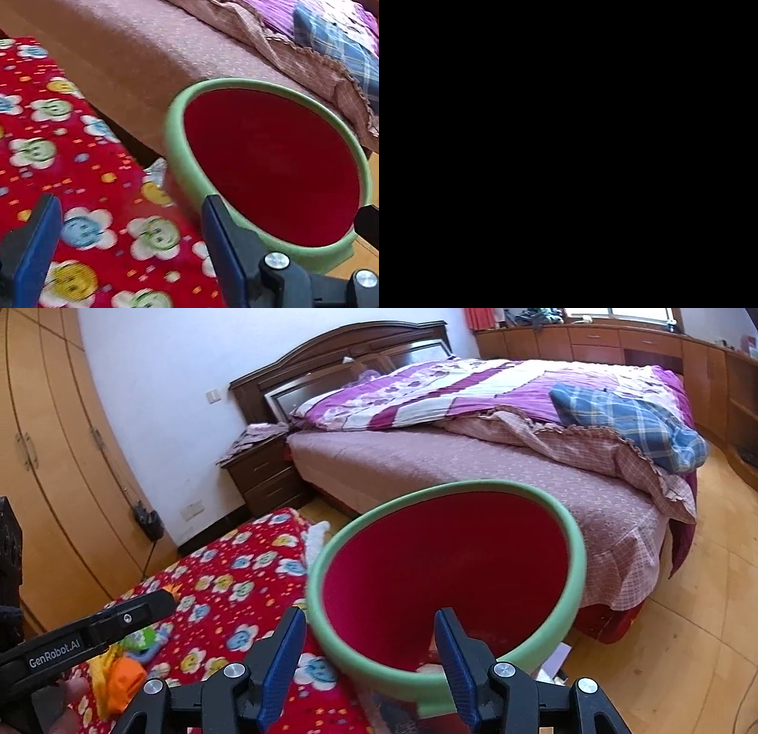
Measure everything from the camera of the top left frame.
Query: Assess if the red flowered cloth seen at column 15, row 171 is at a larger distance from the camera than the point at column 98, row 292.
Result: yes
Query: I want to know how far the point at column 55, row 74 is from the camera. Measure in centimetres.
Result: 32.4 cm
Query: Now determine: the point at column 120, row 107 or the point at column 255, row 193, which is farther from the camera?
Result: the point at column 120, row 107
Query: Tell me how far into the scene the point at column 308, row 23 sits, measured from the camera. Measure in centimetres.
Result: 67.2 cm
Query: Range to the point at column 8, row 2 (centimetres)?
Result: 91.7 cm
